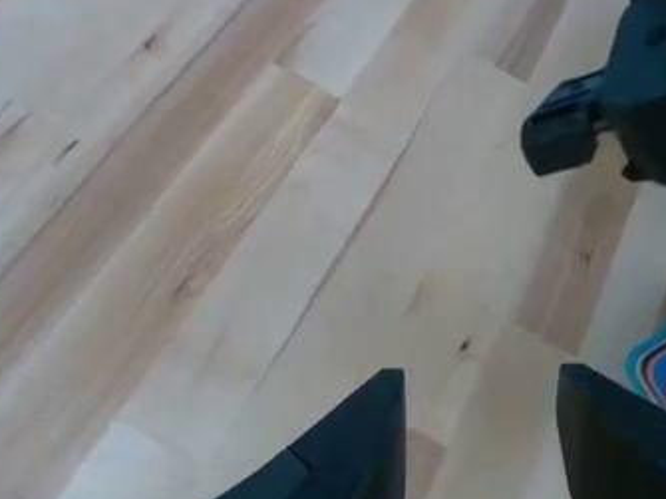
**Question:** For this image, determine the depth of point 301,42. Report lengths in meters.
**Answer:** approximately 0.388 meters

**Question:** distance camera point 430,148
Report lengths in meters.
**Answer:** approximately 0.366 meters

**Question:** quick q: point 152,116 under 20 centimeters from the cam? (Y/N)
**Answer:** N

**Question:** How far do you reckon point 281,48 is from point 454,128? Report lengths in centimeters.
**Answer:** approximately 10.9 centimeters

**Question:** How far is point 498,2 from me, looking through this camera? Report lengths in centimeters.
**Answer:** approximately 43.0 centimeters

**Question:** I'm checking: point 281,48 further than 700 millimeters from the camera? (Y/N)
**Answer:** N

